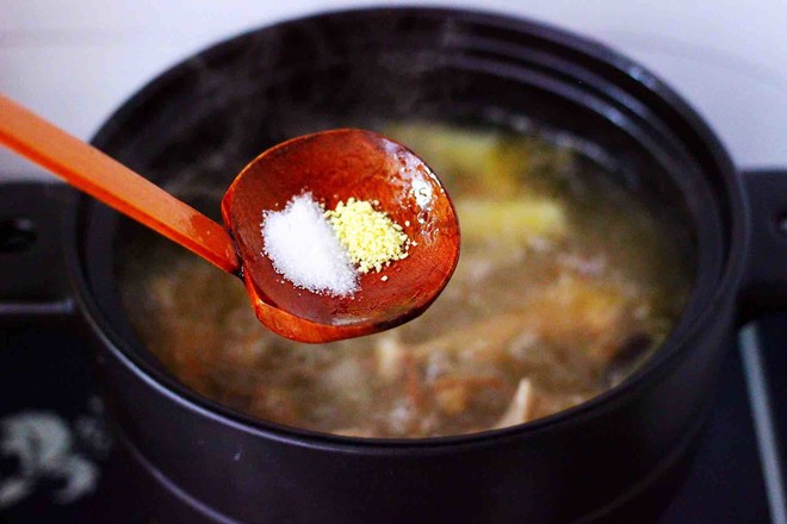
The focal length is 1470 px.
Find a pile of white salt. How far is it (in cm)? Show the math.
Pixel: (308, 248)
Endpoints: (277, 211), (346, 294)
Size in pixels = √((346 − 277)² + (294 − 211)²) = 108 px
True size ≈ 3.3 cm
Distance = focal length × true size ÷ size in pixels = 1470 × 3.3 ÷ 108 = 44.9 cm
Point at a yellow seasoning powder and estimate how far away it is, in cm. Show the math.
Pixel: (367, 235)
Endpoints: (336, 207), (402, 259)
Size in pixels = √((402 − 336)² + (259 − 207)²) = 84 px
True size ≈ 2.6 cm
Distance = focal length × true size ÷ size in pixels = 1470 × 2.6 ÷ 84 = 45.5 cm
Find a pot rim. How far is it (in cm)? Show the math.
Pixel: (445, 441)
Endpoints: (82, 307), (745, 207)
Size in pixels = √((745 − 82)² + (307 − 207)²) = 670 px
True size ≈ 20.9 cm
Distance = focal length × true size ÷ size in pixels = 1470 × 20.9 ÷ 670 = 45.9 cm
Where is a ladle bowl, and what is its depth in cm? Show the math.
Pixel: (334, 186)
Endpoints: (222, 203), (456, 257)
Size in pixels = √((456 − 222)² + (257 − 203)²) = 240 px
True size ≈ 7.5 cm
Distance = focal length × true size ÷ size in pixels = 1470 × 7.5 ÷ 240 = 45.9 cm
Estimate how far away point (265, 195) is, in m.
0.466
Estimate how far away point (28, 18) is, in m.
0.661
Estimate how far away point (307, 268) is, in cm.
45.1
